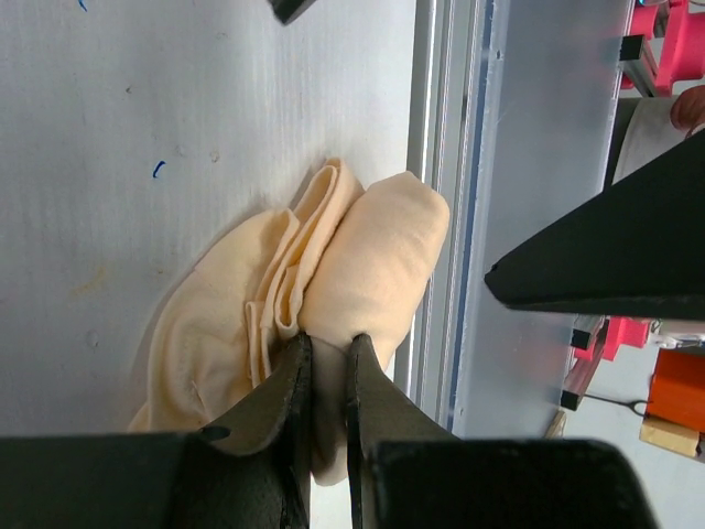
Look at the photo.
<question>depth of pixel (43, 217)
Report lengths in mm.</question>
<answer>Looks like 93 millimetres.</answer>
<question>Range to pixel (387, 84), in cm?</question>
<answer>The camera is 18.6 centimetres from pixel (387, 84).</answer>
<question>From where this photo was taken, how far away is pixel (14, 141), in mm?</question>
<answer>Roughly 87 millimetres.</answer>
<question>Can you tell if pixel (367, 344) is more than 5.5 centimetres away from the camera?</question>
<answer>yes</answer>
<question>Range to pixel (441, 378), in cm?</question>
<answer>Its depth is about 28.0 centimetres.</answer>
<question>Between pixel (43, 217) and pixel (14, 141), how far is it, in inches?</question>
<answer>About 0.6 inches apart.</answer>
